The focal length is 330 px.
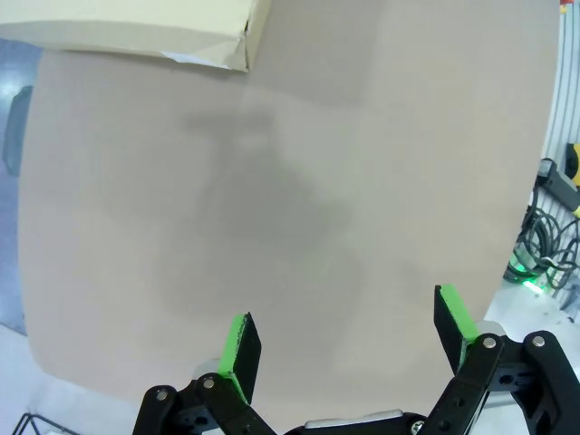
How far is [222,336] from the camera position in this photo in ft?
1.145

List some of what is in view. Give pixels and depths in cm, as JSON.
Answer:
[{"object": "box", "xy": [137, 27], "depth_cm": 15.9}]

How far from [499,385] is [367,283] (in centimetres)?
27.0

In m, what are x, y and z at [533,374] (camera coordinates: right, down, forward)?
(0.074, 0.046, 0.073)

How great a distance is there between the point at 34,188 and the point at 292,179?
28.0cm

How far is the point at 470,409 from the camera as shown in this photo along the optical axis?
61mm

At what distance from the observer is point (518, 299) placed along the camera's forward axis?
46.6cm

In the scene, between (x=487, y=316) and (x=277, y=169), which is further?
(x=487, y=316)

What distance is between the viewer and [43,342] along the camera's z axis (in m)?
0.327

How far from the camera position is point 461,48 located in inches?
11.43

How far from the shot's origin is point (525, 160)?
336mm

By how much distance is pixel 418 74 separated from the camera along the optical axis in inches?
11.60

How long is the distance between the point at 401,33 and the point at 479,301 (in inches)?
13.44

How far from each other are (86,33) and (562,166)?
29.71 inches

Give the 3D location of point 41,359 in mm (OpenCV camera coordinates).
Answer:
(-346, 188, 333)

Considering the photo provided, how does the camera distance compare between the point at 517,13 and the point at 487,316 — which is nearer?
the point at 517,13

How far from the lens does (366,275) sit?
0.348 meters

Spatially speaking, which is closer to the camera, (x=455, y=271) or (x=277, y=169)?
(x=277, y=169)
